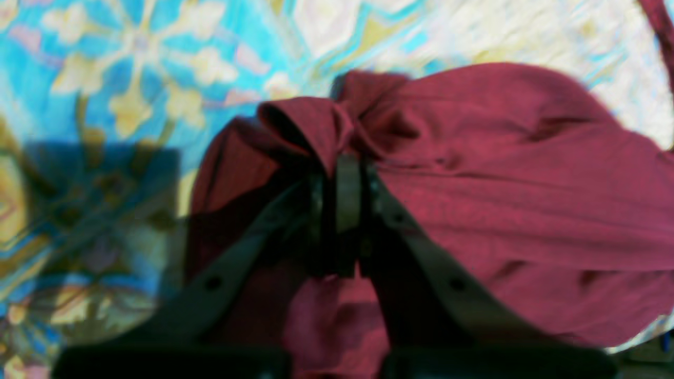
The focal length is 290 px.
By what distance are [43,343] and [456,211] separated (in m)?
0.185

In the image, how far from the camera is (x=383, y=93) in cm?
13.2

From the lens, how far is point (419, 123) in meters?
0.137

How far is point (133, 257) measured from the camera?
10.7 centimetres

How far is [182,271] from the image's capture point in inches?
4.50

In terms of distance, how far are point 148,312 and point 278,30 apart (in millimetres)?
124

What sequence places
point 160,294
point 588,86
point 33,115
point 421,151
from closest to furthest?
1. point 33,115
2. point 160,294
3. point 421,151
4. point 588,86

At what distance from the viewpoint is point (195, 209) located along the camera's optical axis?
11.3 centimetres

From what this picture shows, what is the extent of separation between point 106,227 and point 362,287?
10.6 cm

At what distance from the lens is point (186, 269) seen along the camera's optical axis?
0.115m

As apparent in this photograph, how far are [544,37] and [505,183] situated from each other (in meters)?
0.098

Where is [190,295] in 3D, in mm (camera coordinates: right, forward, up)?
(-33, 61, -22)

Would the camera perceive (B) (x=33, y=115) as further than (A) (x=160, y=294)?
No

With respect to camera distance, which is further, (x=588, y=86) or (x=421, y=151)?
(x=588, y=86)

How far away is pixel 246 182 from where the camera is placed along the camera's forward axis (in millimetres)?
111

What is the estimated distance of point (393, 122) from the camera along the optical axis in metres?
0.132

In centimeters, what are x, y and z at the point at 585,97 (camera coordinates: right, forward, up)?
(16.2, 18.8, 6.3)

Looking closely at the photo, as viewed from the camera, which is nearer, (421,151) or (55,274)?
(55,274)

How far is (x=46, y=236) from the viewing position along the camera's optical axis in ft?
0.315

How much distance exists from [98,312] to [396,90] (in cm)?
15.2

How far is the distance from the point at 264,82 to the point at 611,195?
250 mm

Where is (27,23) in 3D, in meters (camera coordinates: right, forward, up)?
(-0.098, 0.086, 0.053)

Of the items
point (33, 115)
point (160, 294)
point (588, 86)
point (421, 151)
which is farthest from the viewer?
point (588, 86)
